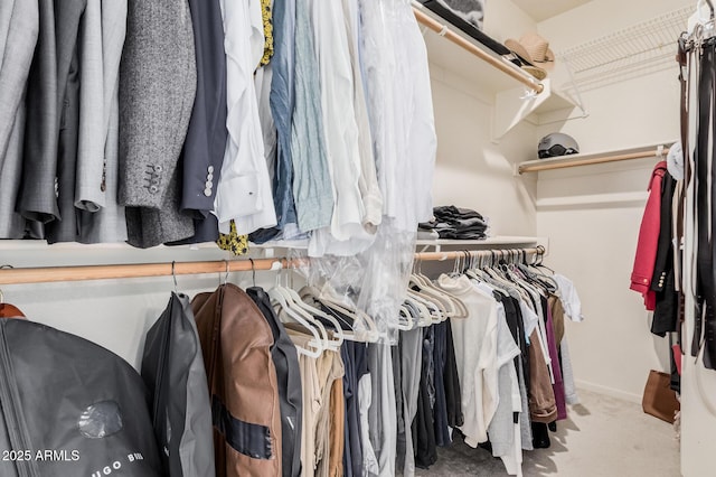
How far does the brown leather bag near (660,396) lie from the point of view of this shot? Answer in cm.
That's 240.3 cm.
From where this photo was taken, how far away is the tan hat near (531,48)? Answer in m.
I'd say 2.437 m.
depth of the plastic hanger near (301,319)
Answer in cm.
Its depth is about 136.7 cm.
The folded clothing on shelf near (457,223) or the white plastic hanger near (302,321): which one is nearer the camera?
Closer: the white plastic hanger
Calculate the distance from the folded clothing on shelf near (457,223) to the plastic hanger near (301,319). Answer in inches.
Around 38.2 in, point to point.
